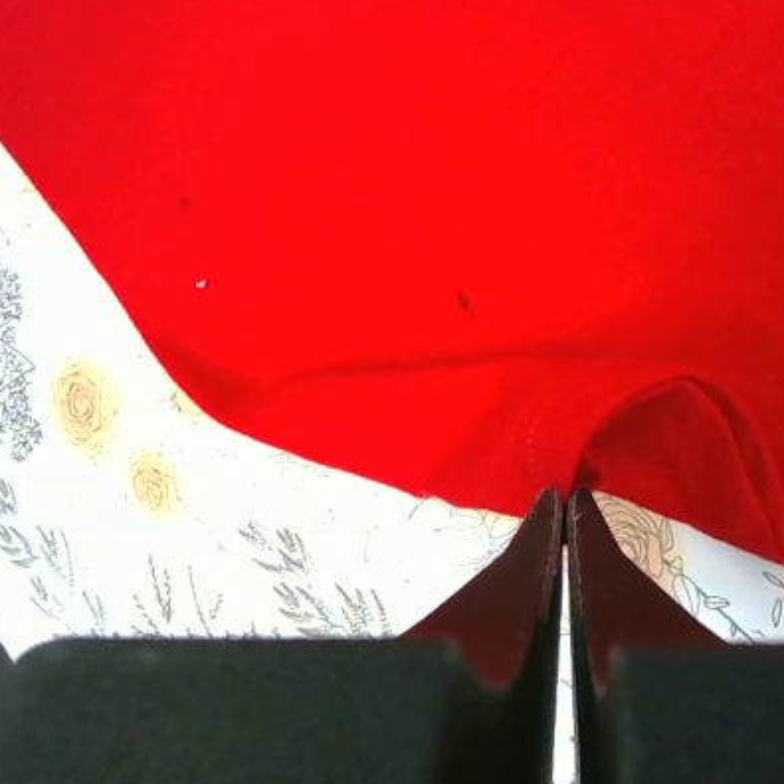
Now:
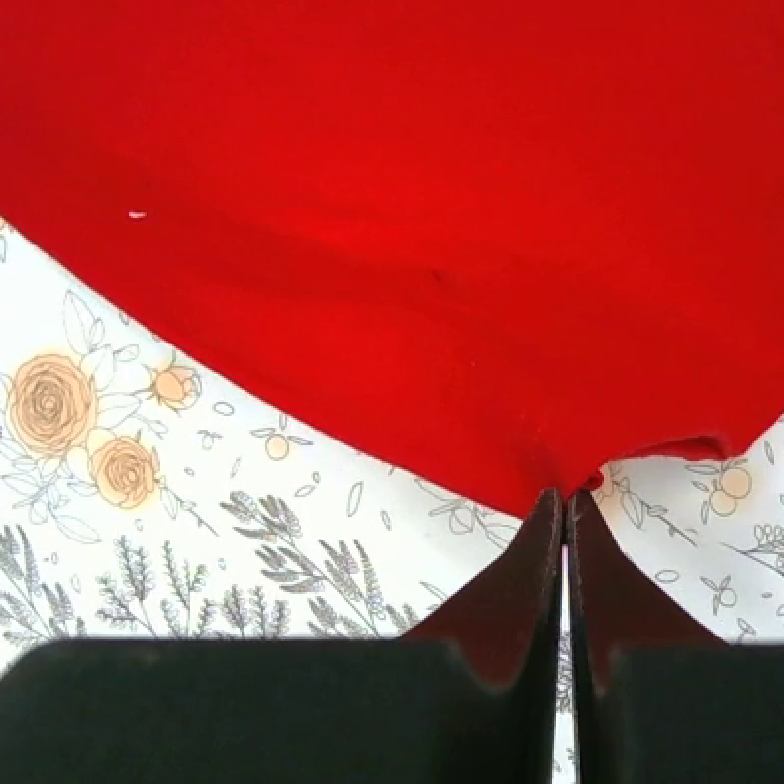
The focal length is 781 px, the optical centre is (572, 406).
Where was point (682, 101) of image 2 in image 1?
[776, 63]
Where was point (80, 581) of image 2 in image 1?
[113, 592]
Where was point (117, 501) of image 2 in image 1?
[144, 515]
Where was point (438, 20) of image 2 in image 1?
out of view
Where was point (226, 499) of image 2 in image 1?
[244, 527]
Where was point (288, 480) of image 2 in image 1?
[303, 513]
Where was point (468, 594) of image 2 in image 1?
on the gripper
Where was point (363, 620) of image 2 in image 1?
hidden
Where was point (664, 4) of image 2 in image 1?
out of view
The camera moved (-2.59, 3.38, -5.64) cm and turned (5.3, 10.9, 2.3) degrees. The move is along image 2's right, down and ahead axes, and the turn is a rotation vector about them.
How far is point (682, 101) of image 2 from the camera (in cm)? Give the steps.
Same point in image 1: (776, 63)
Lens distortion: small
Corrected for the turn = (776, 63) rotated by (-5.3, -10.9, -2.3) degrees = (607, 150)
Disparity in x = 607 - 682 = -75 px
Pixels from centre = 607 - 572 = 35 px
Depth = (focal length * move right - pixels from centre * move ahead) / disparity = (781 * (-2.59) - 35 * (-5.64)) / (-75) = (-2022.79 - (-197.4)) / (-75) = -1825.39 / (-75) = 24.3 cm
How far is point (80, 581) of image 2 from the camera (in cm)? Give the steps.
Same point in image 1: (113, 592)
Lens distortion: small
Corrected for the turn = (113, 592) rotated by (-5.3, -10.9, -2.3) degrees = (-123, 730)
Disparity in x = -123 - 80 = -203 px
Pixels from centre = -123 - 572 = -695 px
Depth = (focal length * move right - pixels from centre * move ahead) / disparity = (781 * (-2.59) - (-695) * (-5.64)) / (-203) = (-2022.79 - 3919.8) / (-203) = -5942.59 / (-203) = 29.3 cm
